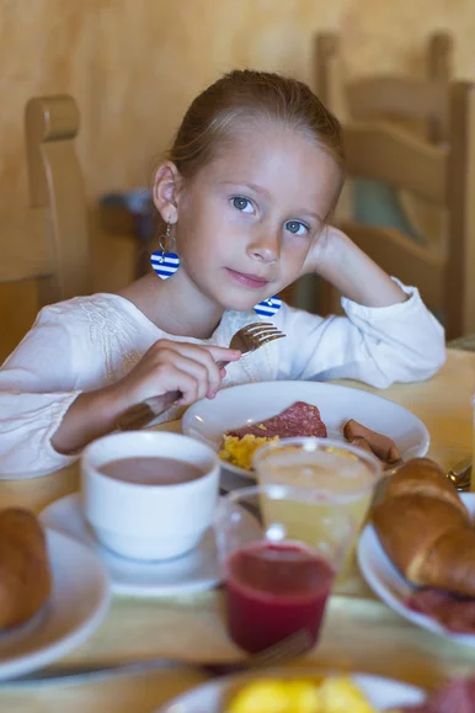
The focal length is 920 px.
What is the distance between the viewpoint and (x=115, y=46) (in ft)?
10.3

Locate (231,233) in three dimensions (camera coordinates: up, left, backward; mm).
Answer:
(177, 8, -1320)

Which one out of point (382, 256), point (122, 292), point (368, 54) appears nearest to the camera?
point (122, 292)

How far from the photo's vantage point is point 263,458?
32.6 inches

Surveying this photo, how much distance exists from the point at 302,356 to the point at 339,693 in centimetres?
104

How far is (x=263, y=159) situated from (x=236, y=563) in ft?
2.44

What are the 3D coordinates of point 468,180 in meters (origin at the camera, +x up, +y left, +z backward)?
(0.43, -0.56, -2.25)

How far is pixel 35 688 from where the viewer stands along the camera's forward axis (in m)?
0.66

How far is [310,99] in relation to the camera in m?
1.40

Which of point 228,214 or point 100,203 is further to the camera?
point 100,203

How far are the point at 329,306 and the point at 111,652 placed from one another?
2.16m

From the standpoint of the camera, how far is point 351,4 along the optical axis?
3.74 m

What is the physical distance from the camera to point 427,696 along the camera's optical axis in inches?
23.6

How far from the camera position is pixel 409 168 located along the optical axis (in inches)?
94.1

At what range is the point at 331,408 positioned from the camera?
4.06 ft

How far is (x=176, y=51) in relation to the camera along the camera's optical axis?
131 inches

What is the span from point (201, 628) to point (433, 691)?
208mm

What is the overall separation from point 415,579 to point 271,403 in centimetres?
51

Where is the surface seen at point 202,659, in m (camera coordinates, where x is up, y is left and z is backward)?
(-0.23, 0.03, -0.70)

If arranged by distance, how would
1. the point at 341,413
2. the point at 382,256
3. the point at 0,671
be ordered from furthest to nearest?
the point at 382,256 → the point at 341,413 → the point at 0,671

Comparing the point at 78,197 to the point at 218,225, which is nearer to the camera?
the point at 218,225

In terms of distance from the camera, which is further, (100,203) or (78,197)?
(100,203)

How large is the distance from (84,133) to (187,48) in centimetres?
57
